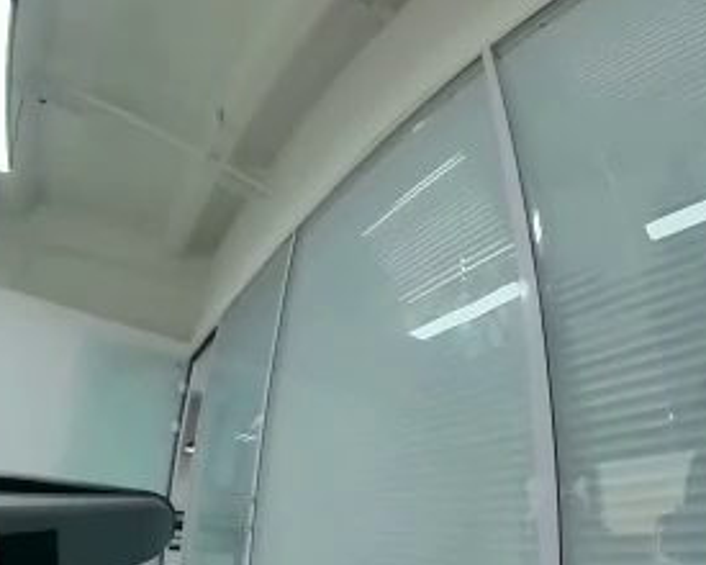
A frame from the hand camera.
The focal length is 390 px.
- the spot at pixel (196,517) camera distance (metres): 1.6
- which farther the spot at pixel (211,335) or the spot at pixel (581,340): spot at pixel (211,335)
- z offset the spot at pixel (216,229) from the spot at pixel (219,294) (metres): 0.7
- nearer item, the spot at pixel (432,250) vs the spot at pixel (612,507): spot at pixel (612,507)
